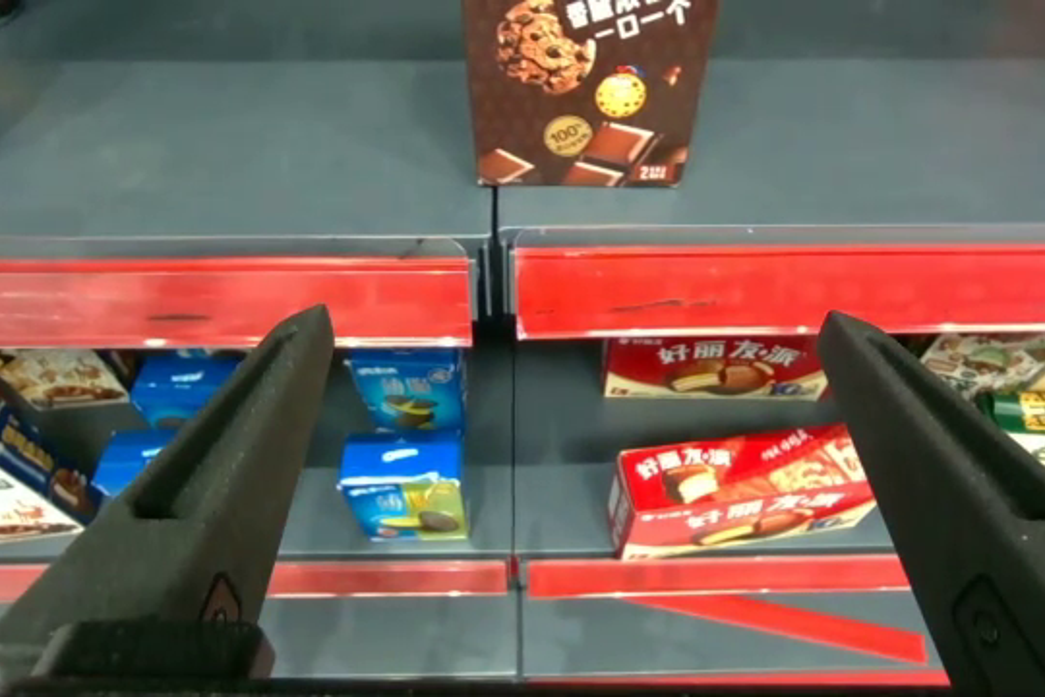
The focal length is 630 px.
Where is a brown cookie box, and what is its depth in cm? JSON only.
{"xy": [585, 88], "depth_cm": 25.7}
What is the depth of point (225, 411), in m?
0.09
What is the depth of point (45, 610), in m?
0.06
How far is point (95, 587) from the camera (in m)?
0.07
